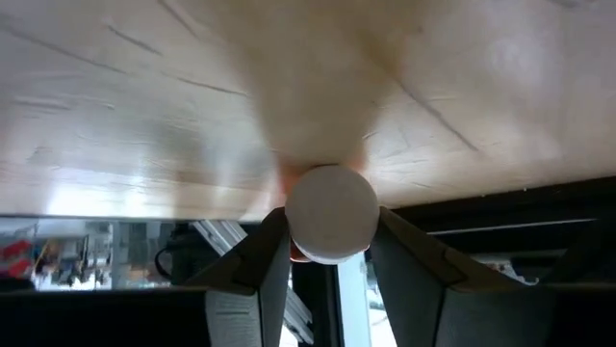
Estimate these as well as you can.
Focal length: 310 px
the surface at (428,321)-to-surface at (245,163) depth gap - 3.4 cm
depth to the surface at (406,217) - 24.4 cm
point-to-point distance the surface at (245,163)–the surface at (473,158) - 8.0 cm
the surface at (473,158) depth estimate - 11.1 cm
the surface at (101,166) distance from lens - 9.2 cm
